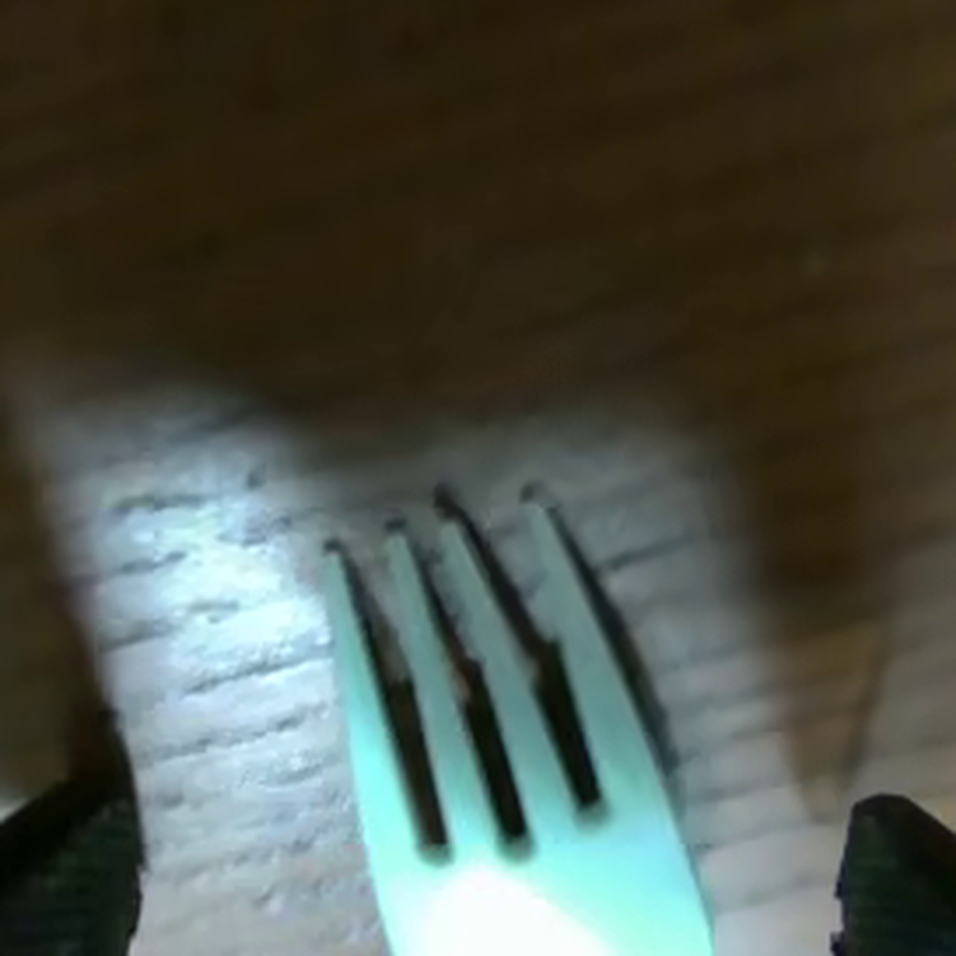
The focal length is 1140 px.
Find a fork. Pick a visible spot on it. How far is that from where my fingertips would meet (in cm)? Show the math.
Where the fingertips would meet: pixel (477, 877), depth ≈ 9.5 cm
Fork: pixel (541, 922), depth ≈ 9.2 cm
Ahead = object depth - fingertip depth = 9.2 - 9.5 = -0.3 cm
Right of the fingertips ≈ 0.5 cm
Down from the fingertips ≈ 0.3 cm
Total distance = √(ahead² + right² + down²) = √((-0.3)² + 0.5² + 0.3²) = 0.7 cm
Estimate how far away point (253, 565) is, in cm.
8.5
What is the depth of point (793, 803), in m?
0.102
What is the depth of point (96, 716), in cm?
9.1
